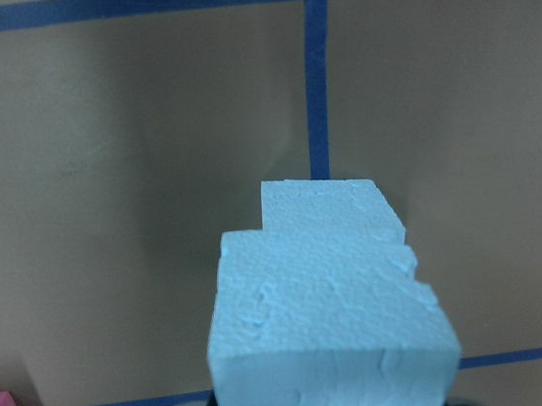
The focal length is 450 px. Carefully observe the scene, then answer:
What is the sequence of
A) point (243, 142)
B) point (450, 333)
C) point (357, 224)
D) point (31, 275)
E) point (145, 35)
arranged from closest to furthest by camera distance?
point (450, 333) → point (357, 224) → point (145, 35) → point (243, 142) → point (31, 275)

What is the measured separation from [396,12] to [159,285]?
0.618 ft

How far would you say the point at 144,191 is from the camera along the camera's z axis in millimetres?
235

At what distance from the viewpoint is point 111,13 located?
19.9 centimetres

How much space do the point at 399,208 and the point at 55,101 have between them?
0.18 meters

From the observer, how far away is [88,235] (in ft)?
0.80

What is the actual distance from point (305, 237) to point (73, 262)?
163 millimetres

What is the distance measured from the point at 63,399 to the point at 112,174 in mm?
164

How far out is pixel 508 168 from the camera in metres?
0.24

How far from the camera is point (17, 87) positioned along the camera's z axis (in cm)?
21.0

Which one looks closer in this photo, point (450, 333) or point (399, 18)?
point (450, 333)

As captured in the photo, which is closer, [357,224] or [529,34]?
[357,224]

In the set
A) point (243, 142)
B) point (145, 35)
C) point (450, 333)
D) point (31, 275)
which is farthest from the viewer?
point (31, 275)

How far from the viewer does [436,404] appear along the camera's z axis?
0.11m

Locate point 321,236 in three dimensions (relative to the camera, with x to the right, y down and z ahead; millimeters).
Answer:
(16, 11, 141)

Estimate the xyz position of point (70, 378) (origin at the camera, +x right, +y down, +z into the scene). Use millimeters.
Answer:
(-126, 111, 286)

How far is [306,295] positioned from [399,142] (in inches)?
5.48

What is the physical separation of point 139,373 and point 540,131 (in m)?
0.27

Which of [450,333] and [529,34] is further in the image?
[529,34]

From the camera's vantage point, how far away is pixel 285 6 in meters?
0.20

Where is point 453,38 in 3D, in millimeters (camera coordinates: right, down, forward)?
(85, -77, 212)

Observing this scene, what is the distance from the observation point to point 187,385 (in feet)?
0.96

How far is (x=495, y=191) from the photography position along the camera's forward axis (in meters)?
0.25
